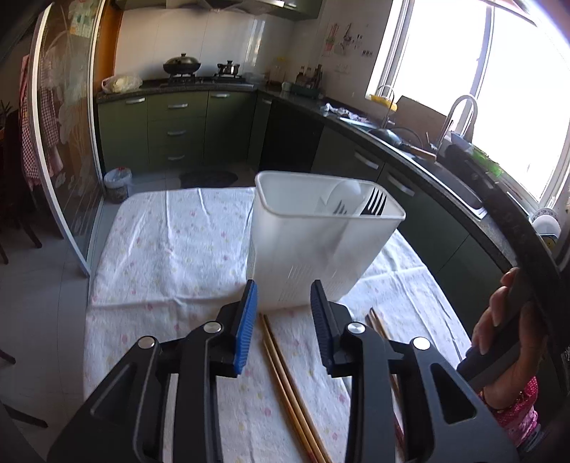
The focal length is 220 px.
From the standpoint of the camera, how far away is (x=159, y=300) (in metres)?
0.235

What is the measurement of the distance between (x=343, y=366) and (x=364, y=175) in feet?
2.868

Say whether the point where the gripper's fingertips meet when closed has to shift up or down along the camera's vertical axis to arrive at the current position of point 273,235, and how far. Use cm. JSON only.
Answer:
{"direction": "up", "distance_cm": 3.3}

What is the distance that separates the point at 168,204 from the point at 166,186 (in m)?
1.429

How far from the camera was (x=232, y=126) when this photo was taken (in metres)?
1.622

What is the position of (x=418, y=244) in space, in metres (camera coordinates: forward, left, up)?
(0.668, -0.474, -0.039)

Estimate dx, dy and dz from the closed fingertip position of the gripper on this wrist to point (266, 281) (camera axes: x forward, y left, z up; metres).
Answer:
(0.082, 0.016, -0.013)

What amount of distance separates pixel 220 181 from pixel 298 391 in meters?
1.752

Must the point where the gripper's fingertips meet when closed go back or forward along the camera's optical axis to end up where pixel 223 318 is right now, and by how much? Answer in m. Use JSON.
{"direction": "back", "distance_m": 0.042}

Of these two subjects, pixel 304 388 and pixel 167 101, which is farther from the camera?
pixel 167 101

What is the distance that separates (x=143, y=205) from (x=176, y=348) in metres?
0.375

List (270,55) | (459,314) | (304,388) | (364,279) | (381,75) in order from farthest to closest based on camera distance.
(270,55), (381,75), (459,314), (364,279), (304,388)

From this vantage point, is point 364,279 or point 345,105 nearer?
point 364,279

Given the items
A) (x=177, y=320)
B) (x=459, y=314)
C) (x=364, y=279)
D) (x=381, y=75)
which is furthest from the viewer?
(x=381, y=75)

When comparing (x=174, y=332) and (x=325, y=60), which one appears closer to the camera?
(x=174, y=332)

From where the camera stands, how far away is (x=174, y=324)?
0.717 ft

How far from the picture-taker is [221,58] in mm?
1530

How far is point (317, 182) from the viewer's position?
211mm

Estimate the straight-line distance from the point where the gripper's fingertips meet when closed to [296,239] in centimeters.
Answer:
5.4

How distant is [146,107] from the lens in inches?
45.52

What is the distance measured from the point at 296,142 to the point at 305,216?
116.3cm

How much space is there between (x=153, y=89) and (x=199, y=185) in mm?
867

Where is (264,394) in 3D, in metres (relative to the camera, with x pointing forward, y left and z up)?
(0.185, 0.019, -0.169)

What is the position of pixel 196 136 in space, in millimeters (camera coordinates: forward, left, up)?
(1532, 695, 770)

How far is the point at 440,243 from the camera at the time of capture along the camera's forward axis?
0.585 meters

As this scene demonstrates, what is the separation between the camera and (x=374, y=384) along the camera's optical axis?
5.0cm

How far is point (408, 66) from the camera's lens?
997mm
